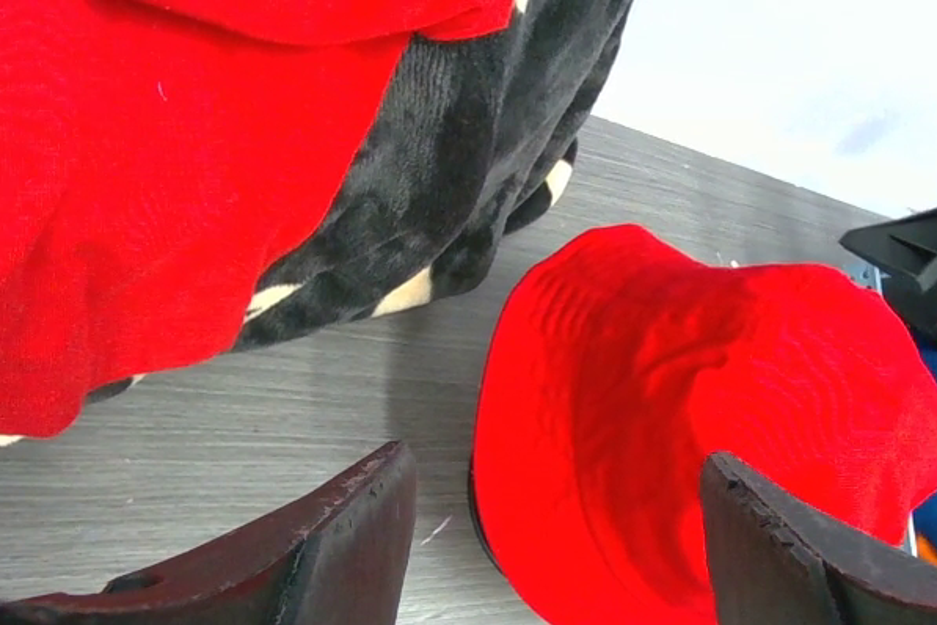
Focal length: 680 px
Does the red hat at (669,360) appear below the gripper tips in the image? no
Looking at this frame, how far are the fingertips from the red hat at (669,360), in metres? 0.127
